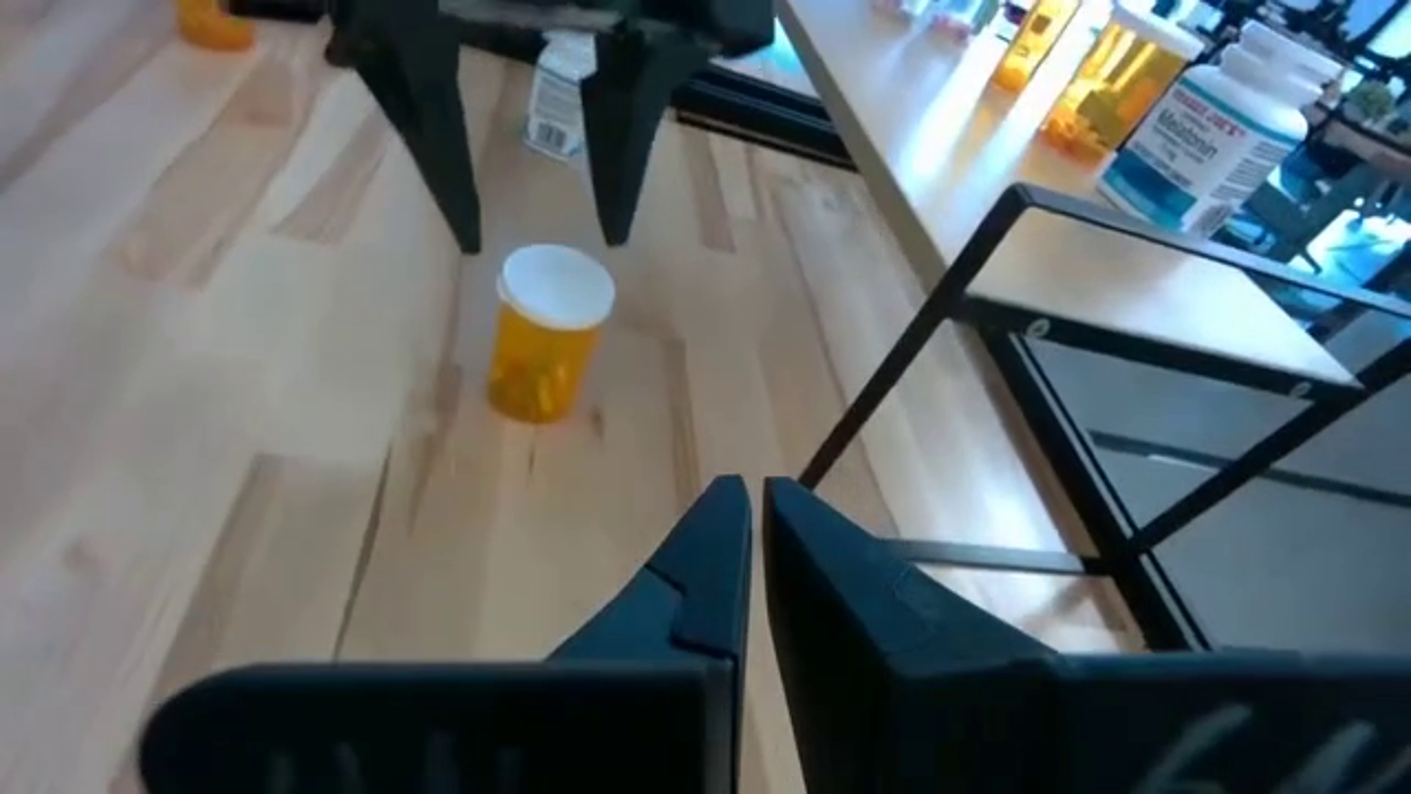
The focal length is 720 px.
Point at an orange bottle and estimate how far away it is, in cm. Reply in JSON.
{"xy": [545, 331], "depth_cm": 27.5}
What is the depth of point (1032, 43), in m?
0.400
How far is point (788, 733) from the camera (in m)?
0.256
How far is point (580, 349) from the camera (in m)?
0.287
